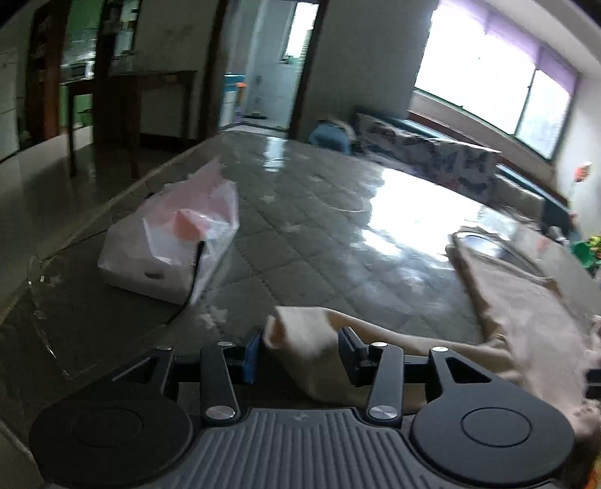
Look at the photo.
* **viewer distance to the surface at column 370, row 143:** 173.2 cm
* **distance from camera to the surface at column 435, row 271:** 33.6 cm
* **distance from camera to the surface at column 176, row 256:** 19.7 cm
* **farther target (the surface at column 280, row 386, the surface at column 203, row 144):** the surface at column 203, row 144
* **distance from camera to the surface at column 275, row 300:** 24.2 cm
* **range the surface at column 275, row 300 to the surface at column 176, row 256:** 9.2 cm
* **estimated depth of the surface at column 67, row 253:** 21.7 cm
